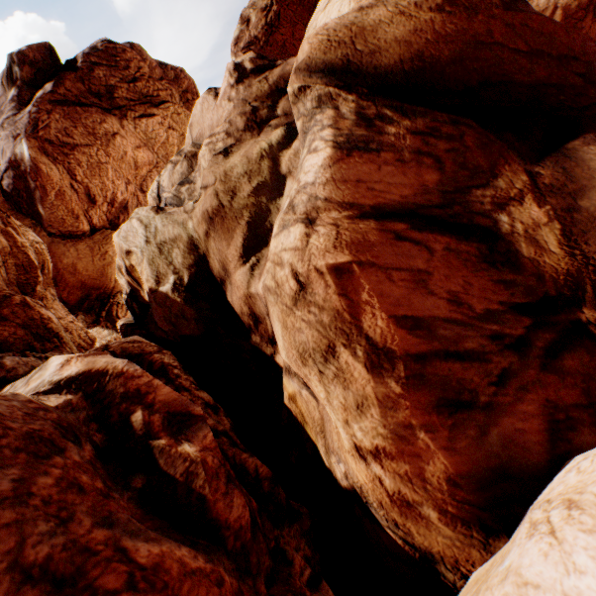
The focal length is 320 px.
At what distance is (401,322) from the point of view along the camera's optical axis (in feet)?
13.2

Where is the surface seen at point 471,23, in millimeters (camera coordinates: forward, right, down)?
(5716, 3120, -4936)

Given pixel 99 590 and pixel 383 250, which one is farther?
pixel 383 250

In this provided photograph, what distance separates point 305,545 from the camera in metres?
5.58

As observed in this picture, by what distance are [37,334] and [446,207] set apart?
9901 millimetres

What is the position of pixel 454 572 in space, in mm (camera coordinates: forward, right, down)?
(4194, 2057, 3604)

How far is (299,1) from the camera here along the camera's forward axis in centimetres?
4478

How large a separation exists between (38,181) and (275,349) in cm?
2364

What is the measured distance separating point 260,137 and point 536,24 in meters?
5.91

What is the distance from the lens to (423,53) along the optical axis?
5.73 meters

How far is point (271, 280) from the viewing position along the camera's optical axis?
479 centimetres

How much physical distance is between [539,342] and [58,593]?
18.5 ft

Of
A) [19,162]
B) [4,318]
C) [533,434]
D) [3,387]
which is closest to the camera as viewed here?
[533,434]

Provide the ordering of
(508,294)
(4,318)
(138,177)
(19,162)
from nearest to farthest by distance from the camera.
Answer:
(508,294), (4,318), (19,162), (138,177)

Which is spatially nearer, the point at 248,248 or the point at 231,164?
the point at 248,248

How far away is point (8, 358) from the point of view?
5.88m

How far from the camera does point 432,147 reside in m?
5.70

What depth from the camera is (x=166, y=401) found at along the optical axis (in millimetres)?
4975

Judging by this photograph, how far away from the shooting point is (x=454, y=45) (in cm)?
568

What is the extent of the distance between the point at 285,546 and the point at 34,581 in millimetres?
4085

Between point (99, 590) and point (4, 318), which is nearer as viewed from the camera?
point (99, 590)

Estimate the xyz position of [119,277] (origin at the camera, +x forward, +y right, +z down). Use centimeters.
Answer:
(1236, -703, -80)

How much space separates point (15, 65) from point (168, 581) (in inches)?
1412
